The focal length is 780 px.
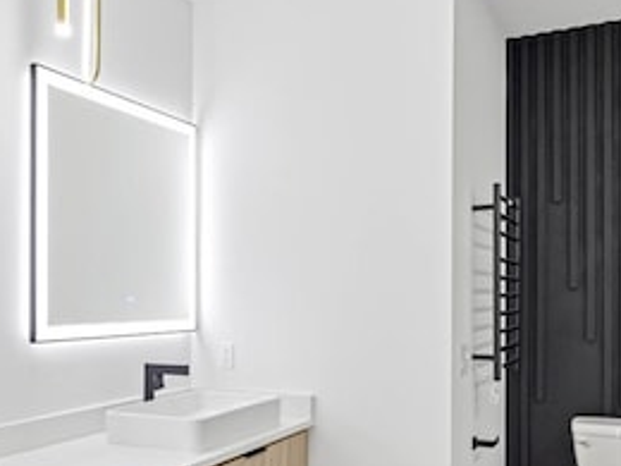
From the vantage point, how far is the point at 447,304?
2.77 meters

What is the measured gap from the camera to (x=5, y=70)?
7.88 feet

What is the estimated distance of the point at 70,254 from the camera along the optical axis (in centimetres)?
263

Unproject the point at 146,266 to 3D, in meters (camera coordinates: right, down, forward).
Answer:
(-0.64, 0.13, 3.01)

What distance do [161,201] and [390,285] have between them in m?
0.97

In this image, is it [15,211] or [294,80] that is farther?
[294,80]

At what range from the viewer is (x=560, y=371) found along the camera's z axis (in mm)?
3698

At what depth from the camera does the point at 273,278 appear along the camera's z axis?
3123mm

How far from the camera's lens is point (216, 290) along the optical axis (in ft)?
10.6

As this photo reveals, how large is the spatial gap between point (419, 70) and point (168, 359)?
1484mm

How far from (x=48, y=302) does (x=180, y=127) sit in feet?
3.40

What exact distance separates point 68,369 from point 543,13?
8.31 feet

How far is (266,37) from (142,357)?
4.49 ft

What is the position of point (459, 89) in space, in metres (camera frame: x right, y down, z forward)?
(0.55, -0.52, 2.93)

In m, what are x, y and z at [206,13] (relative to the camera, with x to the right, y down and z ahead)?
(-0.44, -0.92, 3.35)

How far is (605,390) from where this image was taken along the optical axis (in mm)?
3610

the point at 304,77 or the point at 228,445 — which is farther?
the point at 304,77

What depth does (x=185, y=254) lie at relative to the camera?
3.22m

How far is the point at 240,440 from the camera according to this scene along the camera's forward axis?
2.56 meters

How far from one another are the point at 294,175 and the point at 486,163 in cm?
89

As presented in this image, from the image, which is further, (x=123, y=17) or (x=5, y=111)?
(x=123, y=17)
